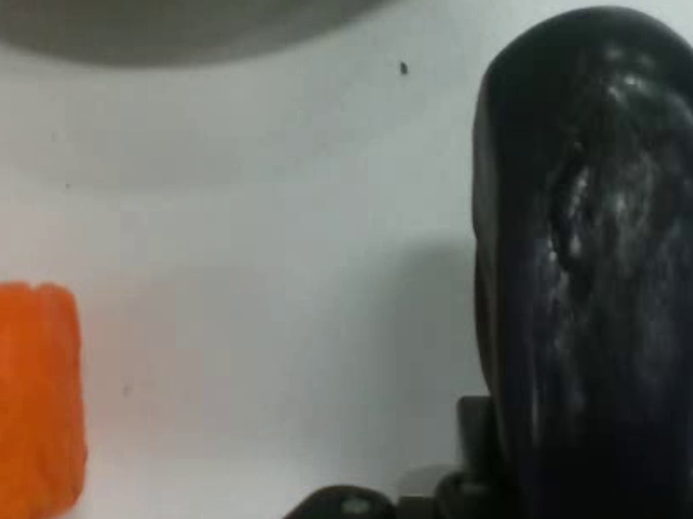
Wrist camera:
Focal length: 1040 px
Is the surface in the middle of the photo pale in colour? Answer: Yes
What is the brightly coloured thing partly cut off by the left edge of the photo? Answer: An orange, block-like piece
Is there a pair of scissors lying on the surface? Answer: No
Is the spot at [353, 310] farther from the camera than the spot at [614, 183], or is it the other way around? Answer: the spot at [353, 310]
